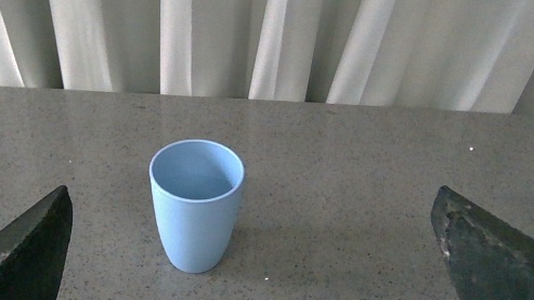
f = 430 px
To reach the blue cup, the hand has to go left.
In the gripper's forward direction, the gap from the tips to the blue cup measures 17.1 cm.
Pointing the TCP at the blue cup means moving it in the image down.
